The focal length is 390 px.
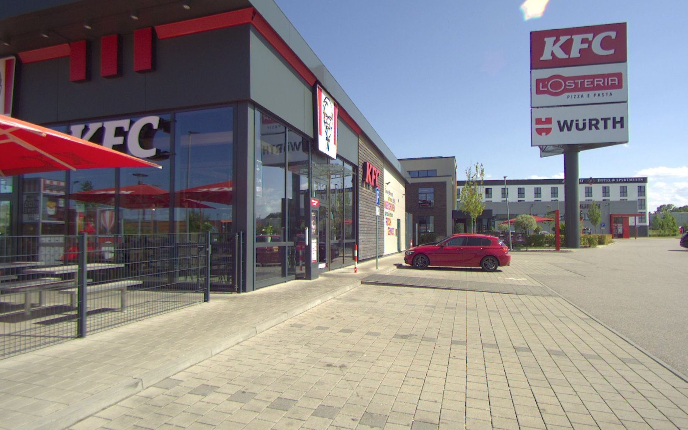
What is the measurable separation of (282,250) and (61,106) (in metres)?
6.74

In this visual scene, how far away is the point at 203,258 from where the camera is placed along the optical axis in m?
7.29

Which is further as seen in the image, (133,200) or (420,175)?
(420,175)

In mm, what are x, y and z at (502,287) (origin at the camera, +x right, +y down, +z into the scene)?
(4109, 1822, 9946)

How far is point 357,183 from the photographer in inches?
663

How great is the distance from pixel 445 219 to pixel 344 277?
30.9m

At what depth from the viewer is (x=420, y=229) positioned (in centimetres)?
4070

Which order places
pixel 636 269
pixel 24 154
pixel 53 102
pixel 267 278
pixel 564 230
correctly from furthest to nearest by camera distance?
pixel 564 230, pixel 636 269, pixel 53 102, pixel 267 278, pixel 24 154

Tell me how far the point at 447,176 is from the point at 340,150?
27.5 m

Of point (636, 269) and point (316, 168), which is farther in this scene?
point (636, 269)

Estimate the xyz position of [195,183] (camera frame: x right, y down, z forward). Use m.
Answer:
(-4.67, -0.95, 12.21)

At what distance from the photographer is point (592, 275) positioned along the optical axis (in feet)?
43.7

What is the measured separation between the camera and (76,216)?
17.5 metres

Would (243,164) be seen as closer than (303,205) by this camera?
Yes

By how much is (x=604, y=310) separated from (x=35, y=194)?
20701mm

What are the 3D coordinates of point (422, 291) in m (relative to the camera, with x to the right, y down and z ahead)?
(1.87, 1.75, 9.11)

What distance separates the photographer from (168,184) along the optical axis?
9.10 meters

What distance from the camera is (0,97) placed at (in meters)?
10.6

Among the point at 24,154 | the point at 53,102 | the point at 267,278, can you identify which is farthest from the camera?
the point at 53,102

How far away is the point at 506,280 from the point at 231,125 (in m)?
8.84

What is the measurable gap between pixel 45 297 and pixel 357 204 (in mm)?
11369

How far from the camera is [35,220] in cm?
1729

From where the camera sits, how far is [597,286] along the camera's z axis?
10682 mm
